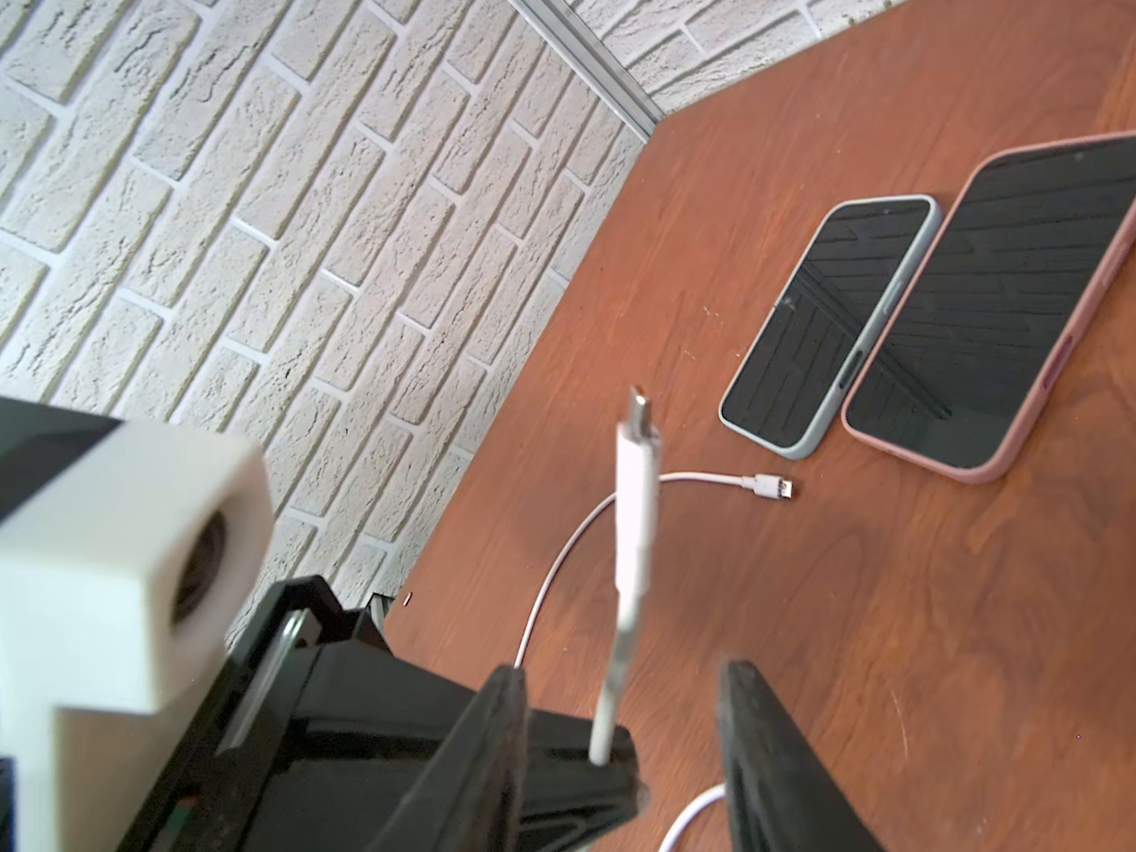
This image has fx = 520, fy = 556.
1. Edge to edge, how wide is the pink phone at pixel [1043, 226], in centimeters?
8.1 cm.
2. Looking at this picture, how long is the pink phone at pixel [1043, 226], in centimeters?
15.4 cm.
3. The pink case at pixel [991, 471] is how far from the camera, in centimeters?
19.6 cm.
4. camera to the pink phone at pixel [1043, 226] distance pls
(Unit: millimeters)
223 mm.
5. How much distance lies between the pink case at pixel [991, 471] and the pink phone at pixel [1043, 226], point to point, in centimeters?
10.8 cm.
